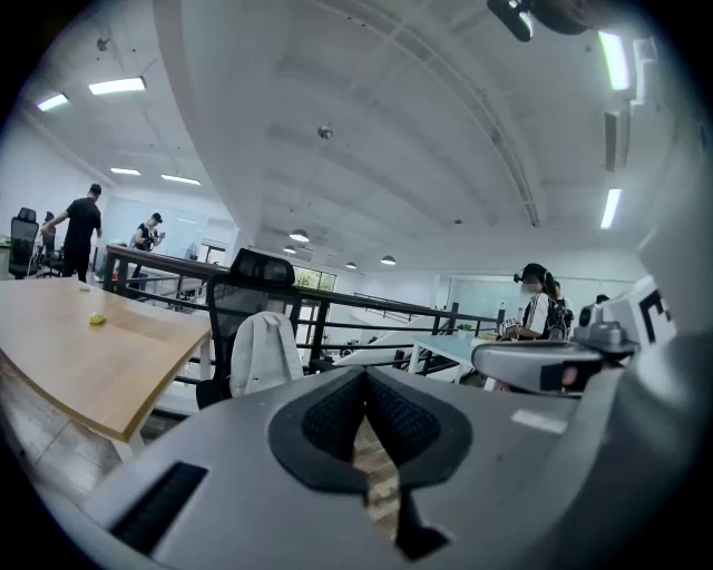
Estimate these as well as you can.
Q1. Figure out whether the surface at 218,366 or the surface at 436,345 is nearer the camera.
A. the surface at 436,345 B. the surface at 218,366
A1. B

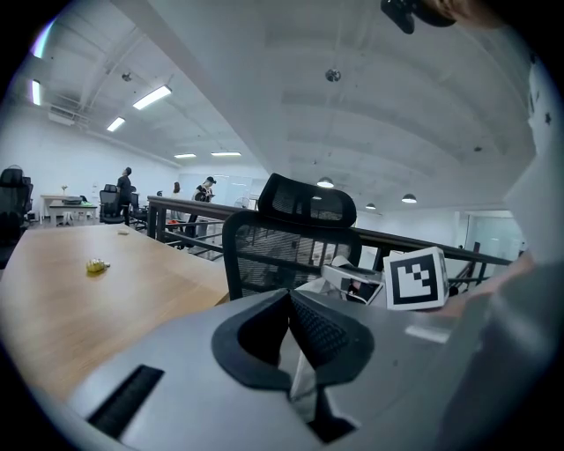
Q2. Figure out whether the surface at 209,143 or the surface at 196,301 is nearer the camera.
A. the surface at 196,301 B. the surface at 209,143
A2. A

